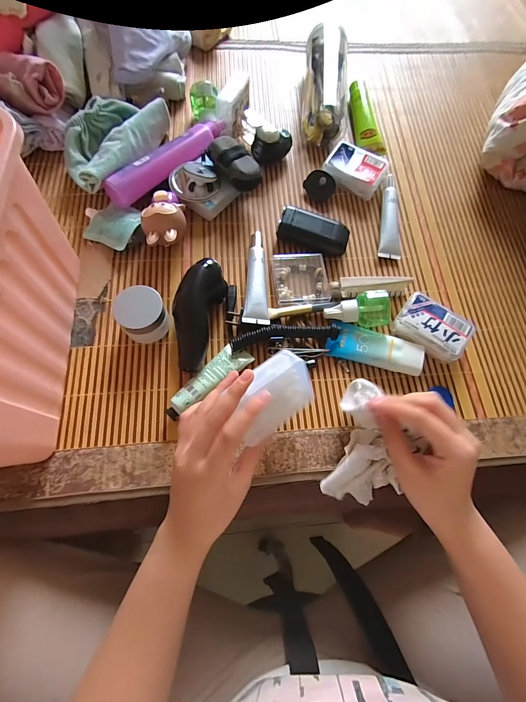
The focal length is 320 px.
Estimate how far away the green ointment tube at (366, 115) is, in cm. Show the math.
Endpoints: (354, 80), (378, 155)
Actual size ~ 12.8 cm
Apparent size = sqrt((378 - 354)**2 + (155 - 80)**2) = 79 px
Distance = focal length * actual size / apparent size = 320 * 12.8 / 79 = 51.8 cm
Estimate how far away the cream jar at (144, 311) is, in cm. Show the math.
Endpoints: (142, 285), (142, 344)
Actual size ~ 6.8 cm
Apparent size = 344 - 285 = 59 px
Distance = focal length * actual size / apparent size = 320 * 6.8 / 59 = 36.9 cm
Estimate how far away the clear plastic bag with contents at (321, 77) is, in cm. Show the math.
Endpoints: (329, 23), (321, 146)
Actual size ~ 20.2 cm
Apparent size = sqrt((329 - 321)**2 + (146 - 23)**2) = 123 px
Distance = focal length * actual size / apparent size = 320 * 20.2 / 123 = 52.6 cm
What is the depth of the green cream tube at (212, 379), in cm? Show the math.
Endpoints: (166, 413), (246, 351)
Actual size ~ 11.2 cm
Apparent size = sqrt((246 - 166)**2 + (413 - 351)**2) = 101 px
Distance = focal length * actual size / apparent size = 320 * 11.2 / 101 = 35.5 cm
